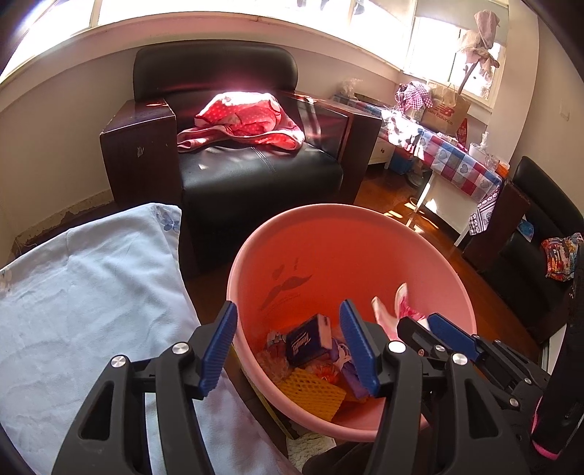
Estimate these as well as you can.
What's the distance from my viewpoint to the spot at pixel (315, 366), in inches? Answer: about 10.0 in
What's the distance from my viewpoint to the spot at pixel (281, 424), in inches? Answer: about 10.2 in
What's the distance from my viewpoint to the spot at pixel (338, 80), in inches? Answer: about 51.0 in
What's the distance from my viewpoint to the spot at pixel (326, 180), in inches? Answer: about 29.0 in
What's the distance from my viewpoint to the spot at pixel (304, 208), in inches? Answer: about 8.6 in
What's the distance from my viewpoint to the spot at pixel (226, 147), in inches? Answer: about 26.7 in
